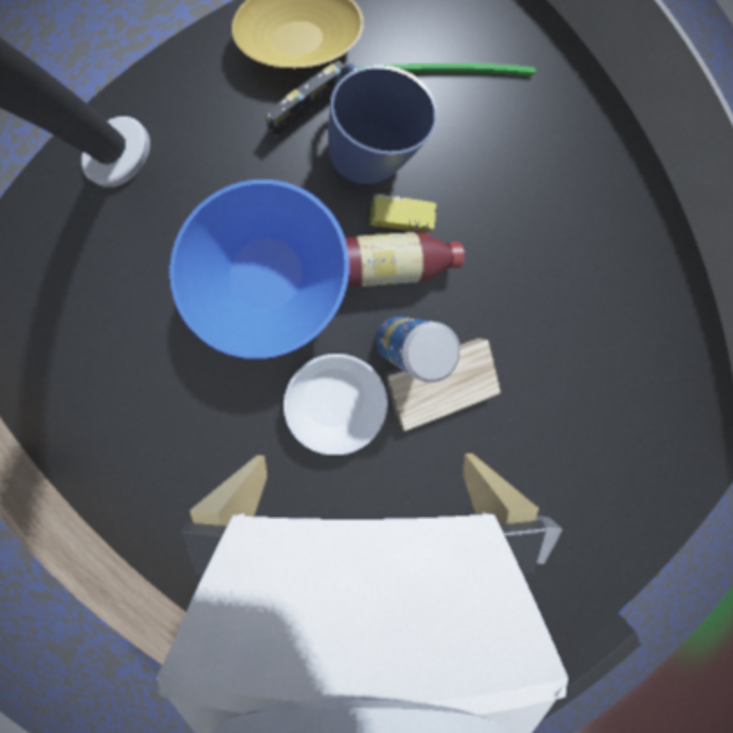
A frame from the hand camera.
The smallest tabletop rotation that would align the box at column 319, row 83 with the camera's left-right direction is 44°.
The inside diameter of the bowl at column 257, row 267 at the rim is 16.2 cm.
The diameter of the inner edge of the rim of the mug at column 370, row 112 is 9.5 cm.
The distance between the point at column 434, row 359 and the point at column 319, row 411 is 17.8 cm.
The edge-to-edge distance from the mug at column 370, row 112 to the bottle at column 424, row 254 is 6.5 cm.
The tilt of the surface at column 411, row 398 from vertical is 90°.
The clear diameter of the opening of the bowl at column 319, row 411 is 10.9 cm.
